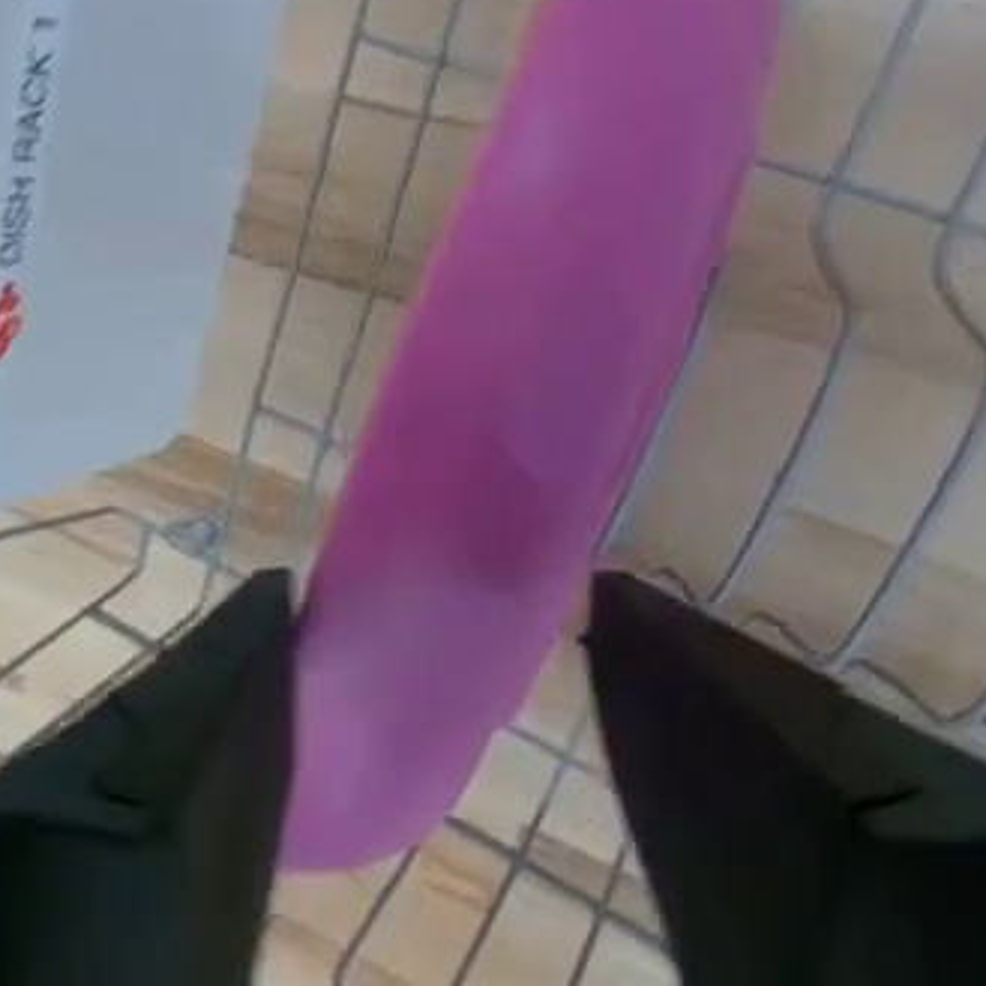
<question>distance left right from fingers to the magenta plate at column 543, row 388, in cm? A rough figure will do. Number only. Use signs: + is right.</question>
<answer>1</answer>
